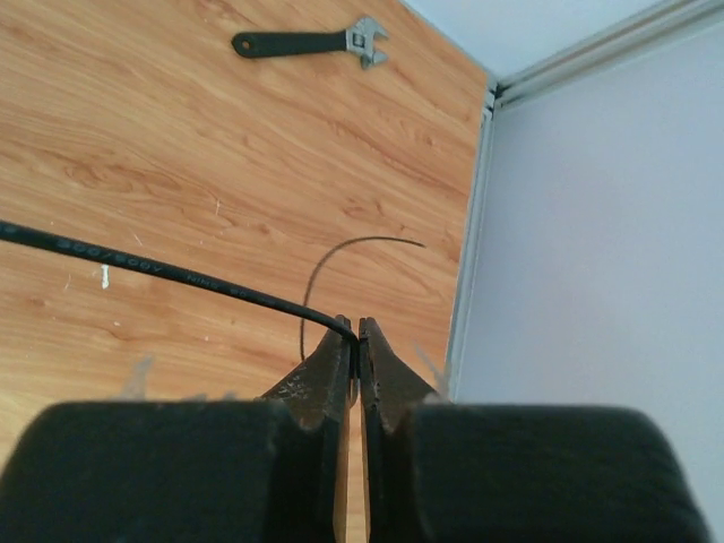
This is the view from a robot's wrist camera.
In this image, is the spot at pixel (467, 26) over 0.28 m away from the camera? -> Yes
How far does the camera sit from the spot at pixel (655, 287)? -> Depth: 0.445 m.
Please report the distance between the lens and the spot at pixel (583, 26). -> 0.549 m, roughly.
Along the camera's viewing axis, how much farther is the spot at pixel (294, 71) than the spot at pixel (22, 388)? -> Roughly 0.147 m.
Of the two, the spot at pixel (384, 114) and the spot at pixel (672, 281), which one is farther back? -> That's the spot at pixel (384, 114).
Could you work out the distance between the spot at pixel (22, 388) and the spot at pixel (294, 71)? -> Looks like 0.357 m.
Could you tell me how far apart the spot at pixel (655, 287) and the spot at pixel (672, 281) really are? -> I get 0.016 m.
